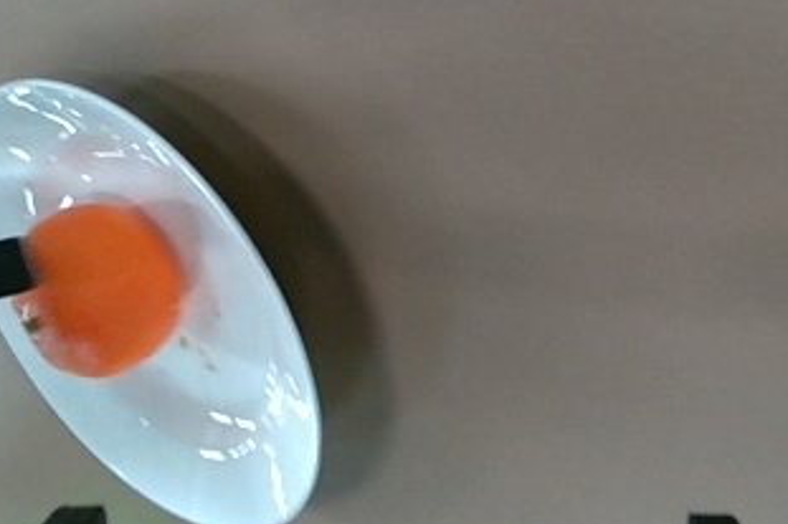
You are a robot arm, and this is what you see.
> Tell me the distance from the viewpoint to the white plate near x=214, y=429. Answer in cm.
The depth is 45.6 cm.
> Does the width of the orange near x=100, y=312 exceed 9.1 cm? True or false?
False
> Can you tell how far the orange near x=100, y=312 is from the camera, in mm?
I'd estimate 393 mm.
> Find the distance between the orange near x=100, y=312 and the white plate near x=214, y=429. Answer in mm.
Around 94 mm, point to point.
